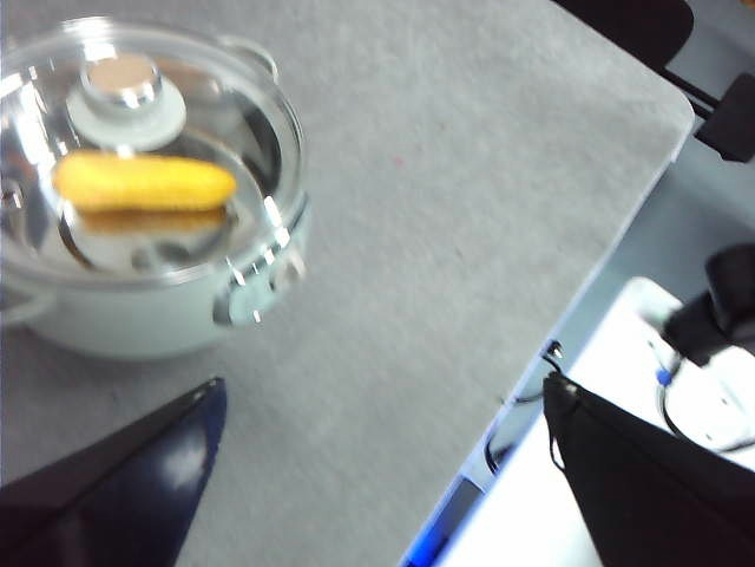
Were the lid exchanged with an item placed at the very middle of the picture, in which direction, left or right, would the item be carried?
left
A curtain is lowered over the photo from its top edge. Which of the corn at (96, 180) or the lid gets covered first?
the lid
